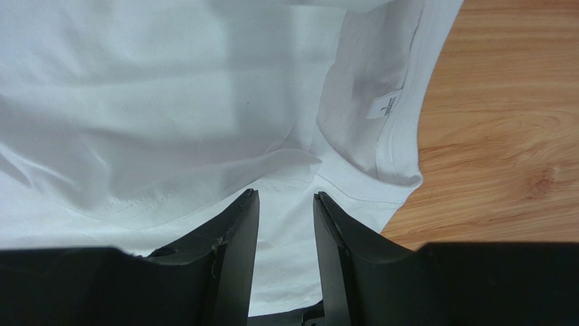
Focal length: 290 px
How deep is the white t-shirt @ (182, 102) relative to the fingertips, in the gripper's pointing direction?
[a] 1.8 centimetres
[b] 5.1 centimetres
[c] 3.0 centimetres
[c] 3.0 centimetres
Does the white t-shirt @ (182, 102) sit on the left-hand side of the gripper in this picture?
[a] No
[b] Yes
[b] Yes
